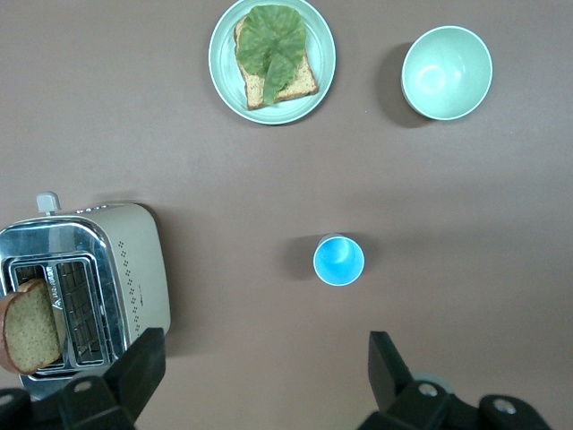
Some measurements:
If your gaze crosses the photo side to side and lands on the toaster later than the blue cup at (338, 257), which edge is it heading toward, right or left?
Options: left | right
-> left
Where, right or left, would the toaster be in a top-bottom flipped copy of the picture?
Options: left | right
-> left
